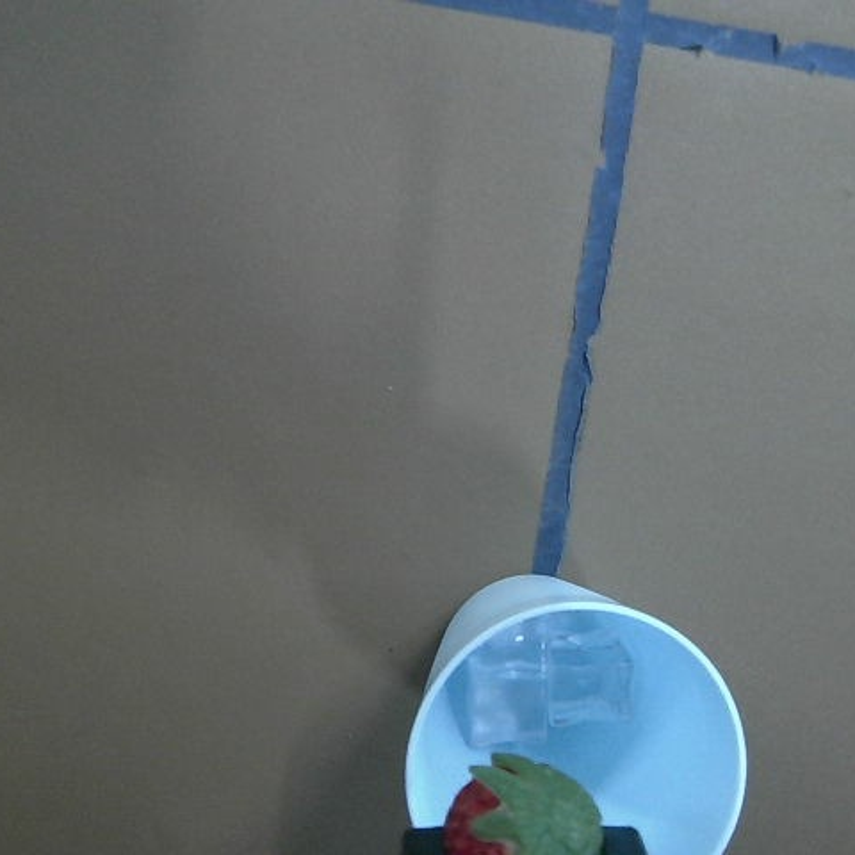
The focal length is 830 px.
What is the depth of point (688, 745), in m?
0.208
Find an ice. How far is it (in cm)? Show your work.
Location: (553, 672)
Opposite edges: (463, 699), (629, 657)
Apparent size = √((629 − 463)² + (699 − 657)²) = 171 px
Actual size ≈ 5.3 cm
Depth = focal length × actual size ÷ apparent size = 830 × 5.3 ÷ 171 = 25.7 cm
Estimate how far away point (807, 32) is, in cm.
26.7
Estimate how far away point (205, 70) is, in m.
0.256
